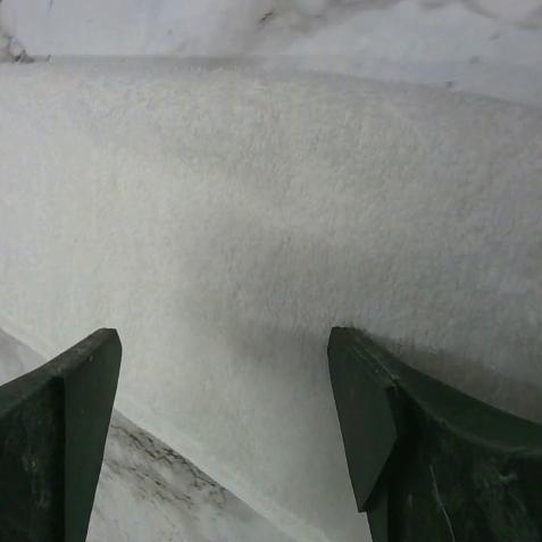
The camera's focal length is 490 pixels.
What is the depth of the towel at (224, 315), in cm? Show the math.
Real size ≈ 15.3 cm
Edge pixels: (199, 466), (265, 71)
Apparent size = √((265 − 199)² + (466 − 71)²) = 400 px
Depth = focal length × real size / apparent size = 490 × 15.3 / 400 = 18.7 cm
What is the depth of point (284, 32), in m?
0.149
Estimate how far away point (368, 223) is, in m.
0.137
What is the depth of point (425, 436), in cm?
7.7
